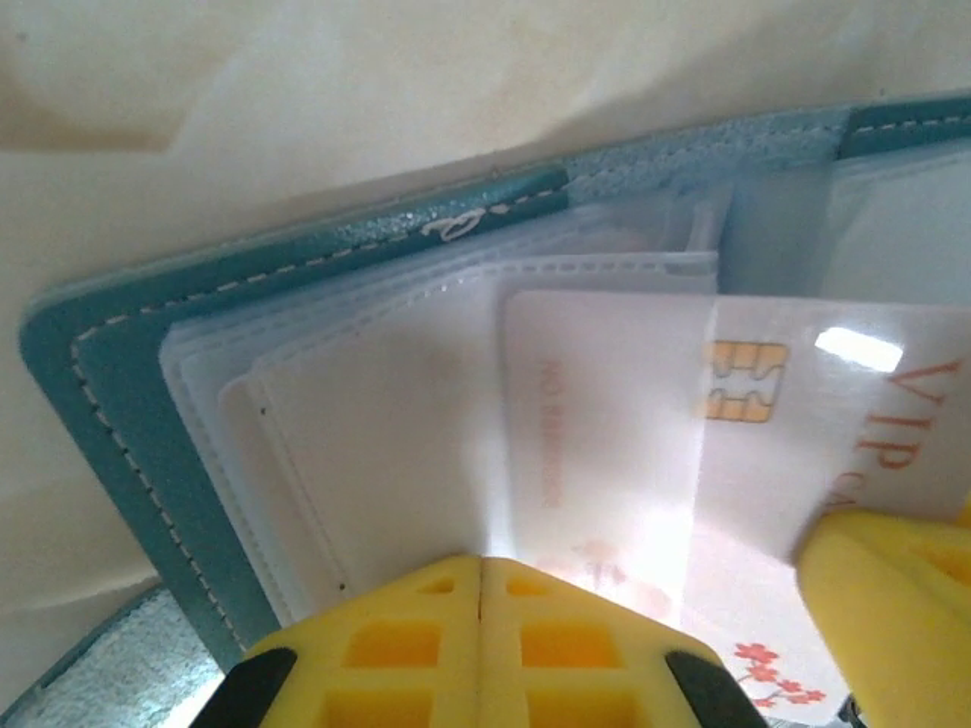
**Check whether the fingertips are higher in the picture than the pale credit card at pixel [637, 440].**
no

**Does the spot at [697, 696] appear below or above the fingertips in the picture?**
below

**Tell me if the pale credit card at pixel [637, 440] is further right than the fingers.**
yes

